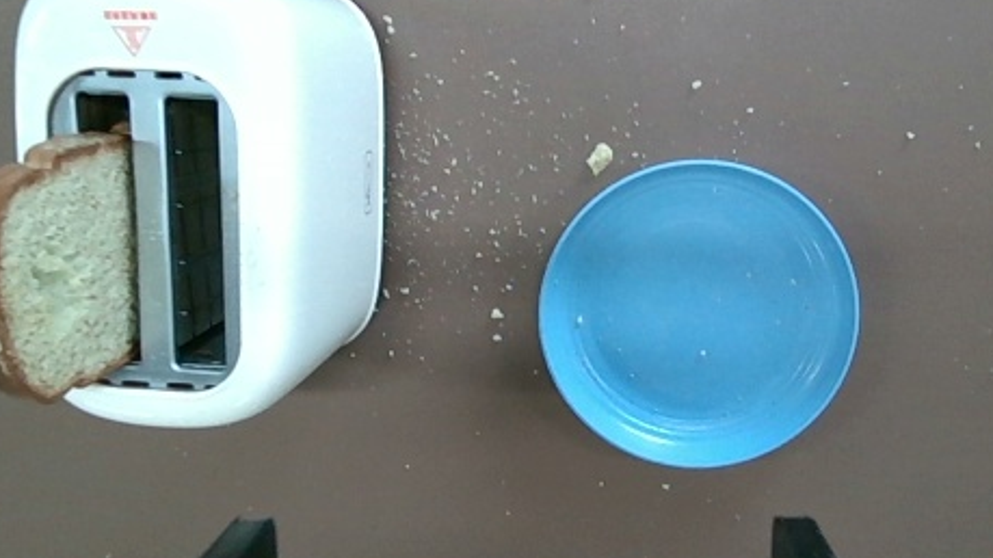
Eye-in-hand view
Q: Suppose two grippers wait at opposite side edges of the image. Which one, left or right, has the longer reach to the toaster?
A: Right.
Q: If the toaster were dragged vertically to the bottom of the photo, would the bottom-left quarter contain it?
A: Yes.
